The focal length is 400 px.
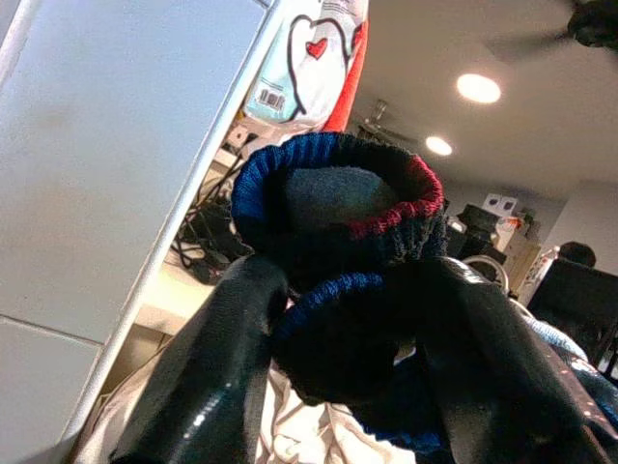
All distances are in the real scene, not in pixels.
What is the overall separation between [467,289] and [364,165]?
0.05m

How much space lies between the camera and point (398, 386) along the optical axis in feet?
0.32

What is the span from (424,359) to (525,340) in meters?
0.02

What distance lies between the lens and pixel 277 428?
33.1cm

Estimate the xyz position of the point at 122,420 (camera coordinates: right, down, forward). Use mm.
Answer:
(-158, 149, 319)

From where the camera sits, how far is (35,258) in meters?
0.26

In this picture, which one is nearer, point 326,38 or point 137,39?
point 137,39

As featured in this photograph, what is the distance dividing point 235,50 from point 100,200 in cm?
14.2

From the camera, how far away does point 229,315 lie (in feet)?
0.22

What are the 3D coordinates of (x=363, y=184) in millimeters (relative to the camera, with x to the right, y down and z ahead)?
(12, -13, 97)

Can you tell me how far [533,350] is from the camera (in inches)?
2.43

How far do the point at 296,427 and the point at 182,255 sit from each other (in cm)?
47.1

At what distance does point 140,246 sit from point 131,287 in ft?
0.11

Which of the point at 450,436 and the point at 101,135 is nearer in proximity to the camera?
the point at 450,436

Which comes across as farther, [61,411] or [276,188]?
[61,411]

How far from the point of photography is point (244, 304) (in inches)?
2.81

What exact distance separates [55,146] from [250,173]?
221 millimetres

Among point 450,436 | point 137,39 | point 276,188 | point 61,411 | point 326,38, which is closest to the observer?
point 450,436

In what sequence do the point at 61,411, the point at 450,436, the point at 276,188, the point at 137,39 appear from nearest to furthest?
1. the point at 450,436
2. the point at 276,188
3. the point at 137,39
4. the point at 61,411

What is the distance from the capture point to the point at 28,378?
0.28 metres

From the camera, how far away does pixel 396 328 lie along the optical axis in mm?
86

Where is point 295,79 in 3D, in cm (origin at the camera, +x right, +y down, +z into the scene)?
(-1.7, -14.5, 35.8)

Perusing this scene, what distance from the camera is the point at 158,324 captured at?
52.9cm
